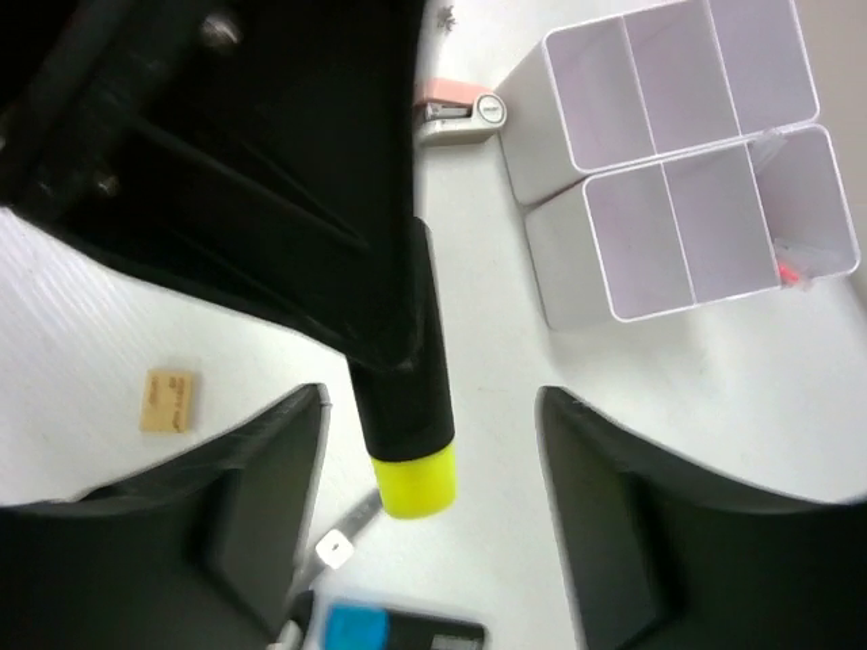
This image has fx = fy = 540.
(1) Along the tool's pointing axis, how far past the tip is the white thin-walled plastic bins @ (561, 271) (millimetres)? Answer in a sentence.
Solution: Counting only the direction the gripper points, the white thin-walled plastic bins @ (561, 271) is ahead of the jaw tips by 180 mm.
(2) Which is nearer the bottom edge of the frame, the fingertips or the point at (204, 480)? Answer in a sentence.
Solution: The point at (204, 480) is closer to the bottom edge than the fingertips.
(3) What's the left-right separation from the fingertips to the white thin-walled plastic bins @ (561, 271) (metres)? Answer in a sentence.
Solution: Seen from the wrist camera, the white thin-walled plastic bins @ (561, 271) is offset from the fingertips by 0.088 m right.
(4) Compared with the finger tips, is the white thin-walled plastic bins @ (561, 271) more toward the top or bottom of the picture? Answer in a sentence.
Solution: The white thin-walled plastic bins @ (561, 271) is closer to the top edge than the finger tips.
